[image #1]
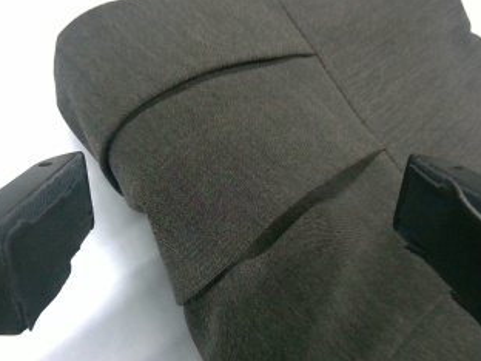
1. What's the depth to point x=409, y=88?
15.8 centimeters.
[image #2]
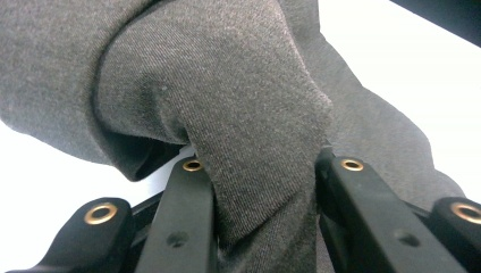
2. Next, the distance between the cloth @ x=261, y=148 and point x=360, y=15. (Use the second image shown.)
38.3 centimeters.
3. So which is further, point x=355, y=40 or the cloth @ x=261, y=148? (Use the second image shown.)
Point x=355, y=40.
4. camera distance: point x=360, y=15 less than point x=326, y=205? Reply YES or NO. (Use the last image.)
NO.
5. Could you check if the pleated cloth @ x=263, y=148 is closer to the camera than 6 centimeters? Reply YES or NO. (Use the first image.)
NO.
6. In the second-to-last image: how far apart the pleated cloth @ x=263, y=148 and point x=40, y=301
7.0 centimeters.
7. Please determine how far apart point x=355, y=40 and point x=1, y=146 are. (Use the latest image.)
38.4 centimeters.
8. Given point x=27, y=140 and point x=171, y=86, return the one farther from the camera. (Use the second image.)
Point x=27, y=140.
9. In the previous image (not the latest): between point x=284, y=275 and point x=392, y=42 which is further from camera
Point x=392, y=42.
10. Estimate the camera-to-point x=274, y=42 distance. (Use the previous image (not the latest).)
13.0 centimeters.
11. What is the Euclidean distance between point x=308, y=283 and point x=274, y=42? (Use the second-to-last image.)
8.9 centimeters.
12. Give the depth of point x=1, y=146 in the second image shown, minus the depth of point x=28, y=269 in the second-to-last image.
11.6 centimeters.
